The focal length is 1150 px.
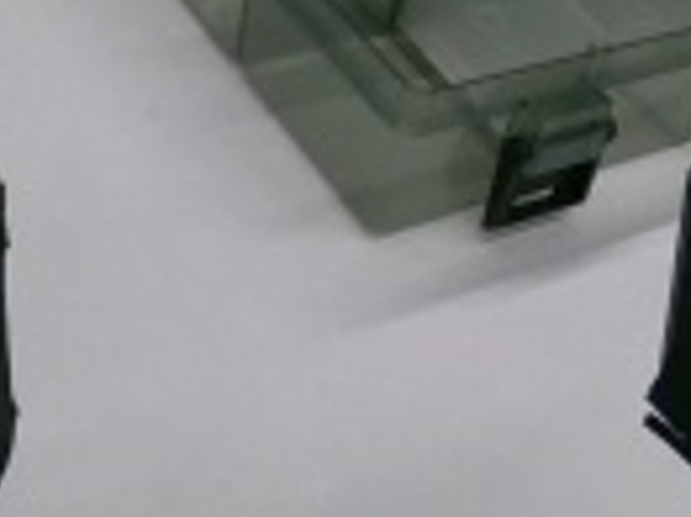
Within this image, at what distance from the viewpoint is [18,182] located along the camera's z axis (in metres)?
0.242

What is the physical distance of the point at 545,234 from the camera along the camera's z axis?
26.4 centimetres

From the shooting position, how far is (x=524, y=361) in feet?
0.774

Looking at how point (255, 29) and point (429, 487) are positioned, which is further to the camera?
point (255, 29)

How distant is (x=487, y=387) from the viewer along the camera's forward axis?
0.751 ft

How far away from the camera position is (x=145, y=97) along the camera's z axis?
0.270 meters

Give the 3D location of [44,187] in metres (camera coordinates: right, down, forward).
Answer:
(-0.065, -0.015, 0.243)

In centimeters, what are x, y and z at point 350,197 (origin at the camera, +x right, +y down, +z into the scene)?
(0.1, -1.3, 25.3)

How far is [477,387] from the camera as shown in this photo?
228mm

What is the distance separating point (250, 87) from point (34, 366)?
100mm

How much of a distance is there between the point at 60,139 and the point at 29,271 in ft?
0.135

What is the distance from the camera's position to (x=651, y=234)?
27.1 cm

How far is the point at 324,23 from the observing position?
23.8cm

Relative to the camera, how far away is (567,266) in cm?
25.8

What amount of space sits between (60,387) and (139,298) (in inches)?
1.07

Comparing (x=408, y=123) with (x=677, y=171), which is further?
(x=677, y=171)

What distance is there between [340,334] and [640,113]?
0.312 ft

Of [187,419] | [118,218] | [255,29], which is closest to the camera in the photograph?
[187,419]

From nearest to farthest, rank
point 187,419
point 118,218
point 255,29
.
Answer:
point 187,419 < point 118,218 < point 255,29

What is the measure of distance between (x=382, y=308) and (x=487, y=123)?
0.142ft

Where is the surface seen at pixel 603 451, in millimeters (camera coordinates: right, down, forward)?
(49, 37, 224)

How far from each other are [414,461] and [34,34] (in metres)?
0.145

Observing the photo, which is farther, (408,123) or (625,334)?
(625,334)
